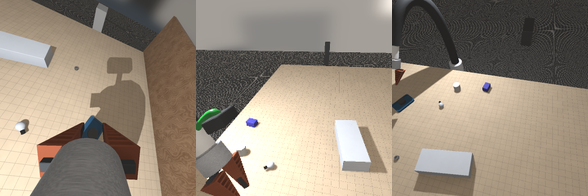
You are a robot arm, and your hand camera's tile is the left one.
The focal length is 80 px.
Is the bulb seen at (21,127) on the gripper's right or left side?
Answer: Left, as far as I can tell.
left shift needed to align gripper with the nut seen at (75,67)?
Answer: yep
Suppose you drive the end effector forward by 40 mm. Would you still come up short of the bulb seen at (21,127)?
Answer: yep
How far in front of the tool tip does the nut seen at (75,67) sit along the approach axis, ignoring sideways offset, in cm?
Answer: 28.9 cm.
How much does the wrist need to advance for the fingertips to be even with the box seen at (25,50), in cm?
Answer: 19.1 cm or so.
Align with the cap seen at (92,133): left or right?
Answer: The cap seen at (92,133)? left.
